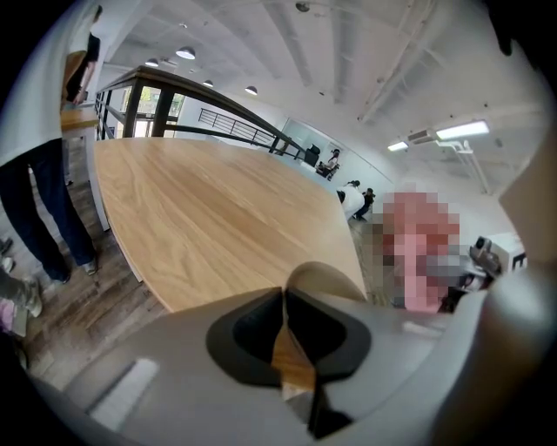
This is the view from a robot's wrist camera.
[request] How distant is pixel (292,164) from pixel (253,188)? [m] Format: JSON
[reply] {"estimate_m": 1.20}
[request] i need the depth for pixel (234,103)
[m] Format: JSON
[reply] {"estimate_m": 0.68}
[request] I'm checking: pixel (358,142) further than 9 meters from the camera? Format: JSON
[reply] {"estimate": false}
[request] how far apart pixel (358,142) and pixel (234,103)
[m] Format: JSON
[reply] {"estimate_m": 5.63}
